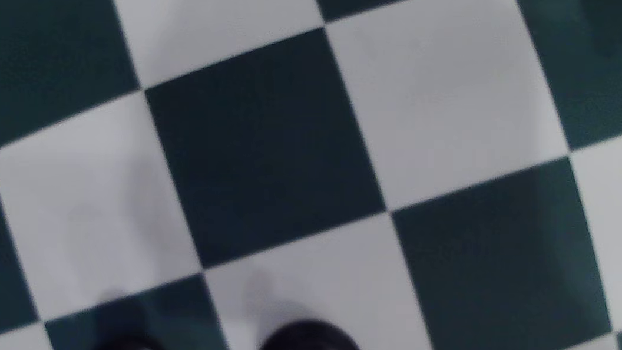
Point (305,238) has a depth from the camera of 5.4 inches.
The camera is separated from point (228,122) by 5.4 inches.
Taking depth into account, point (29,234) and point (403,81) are 3.2 inches apart.
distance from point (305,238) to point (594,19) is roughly 2.9 inches
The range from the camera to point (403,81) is 5.3 inches.
